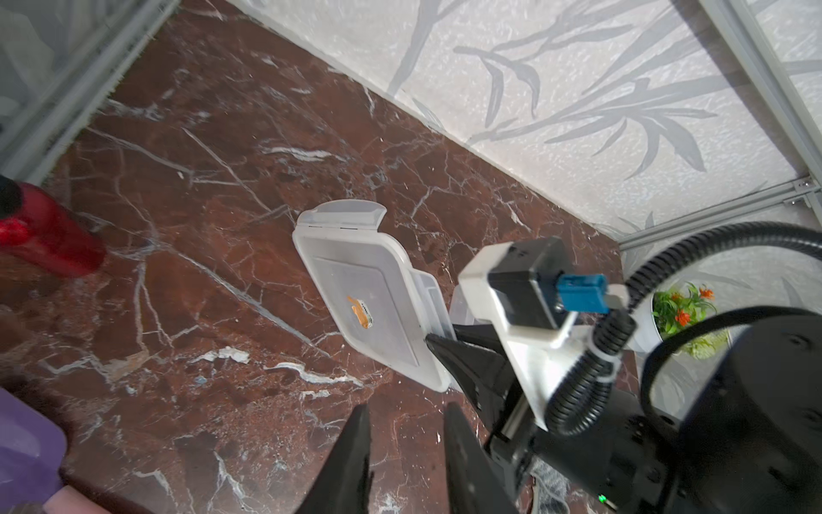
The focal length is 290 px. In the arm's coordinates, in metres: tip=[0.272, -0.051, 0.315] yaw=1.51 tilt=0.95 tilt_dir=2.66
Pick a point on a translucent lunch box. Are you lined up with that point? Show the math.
Translucent lunch box: pixel (370, 288)
Spot straight below the gripper: (280, 387)
Error right in the image ≈ 0.041 m
Error up in the image ≈ 0.081 m
Image right, in the arm's axes = (cos(yaw), sin(yaw)) = (cos(1.51), sin(1.51)) = (0.061, 0.998)
Image up, in the arm's axes = (-sin(yaw), cos(yaw)) = (-0.998, 0.061)
Move = error right * image right + error up * image up = 0.041 * (0.061, 0.998) + 0.081 * (-0.998, 0.061) = (-0.078, 0.046) m
New position = tip + move = (0.272, -0.051) + (-0.078, 0.046) = (0.194, -0.005) m
Distance to move = sqrt((-0.078)^2 + 0.046^2) = 0.091 m
Lined up (within 0.02 m)? 0.091 >= 0.02, so no
